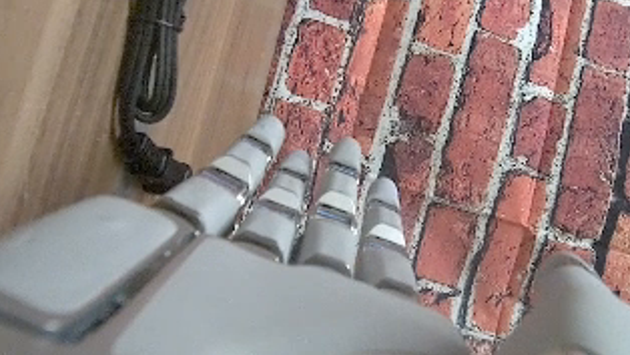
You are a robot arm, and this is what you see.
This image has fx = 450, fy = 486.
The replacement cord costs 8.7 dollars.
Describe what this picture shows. A grey robotic hand reaches over a red brick-patterned surface, with a bundled black cable lying on wood at the left.
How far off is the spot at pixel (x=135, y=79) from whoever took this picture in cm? 21.6 cm.
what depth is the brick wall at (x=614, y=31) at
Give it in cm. 51.3 cm.
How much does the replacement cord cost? 8.7 dollars
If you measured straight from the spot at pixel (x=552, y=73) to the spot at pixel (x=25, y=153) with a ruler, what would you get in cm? 52.8 cm.
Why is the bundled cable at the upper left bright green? It's not green; it's black.
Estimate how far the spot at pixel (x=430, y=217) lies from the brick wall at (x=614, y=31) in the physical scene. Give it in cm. 31.6 cm.
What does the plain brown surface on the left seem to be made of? Wood, or something wood-like.
